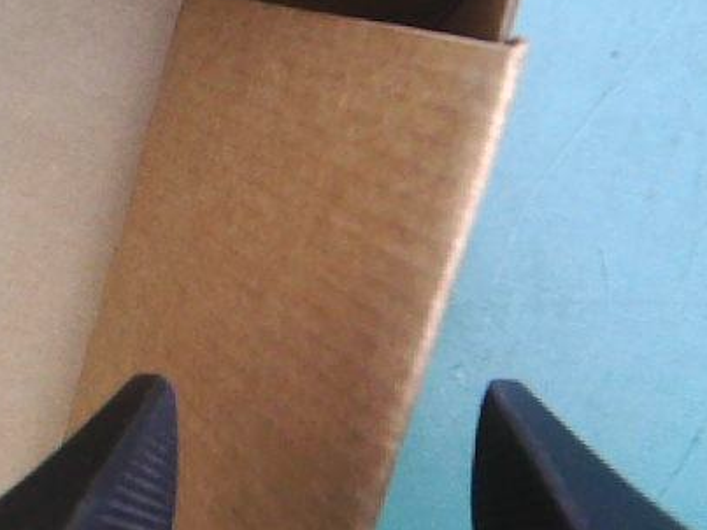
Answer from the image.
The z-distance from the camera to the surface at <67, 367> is 225 mm.
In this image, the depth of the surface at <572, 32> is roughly 221 mm.
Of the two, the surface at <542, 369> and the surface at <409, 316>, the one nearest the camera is the surface at <409, 316>.
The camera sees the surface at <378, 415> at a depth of 117 mm.
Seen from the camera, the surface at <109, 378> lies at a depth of 204 mm.
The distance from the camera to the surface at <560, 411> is 240 mm.
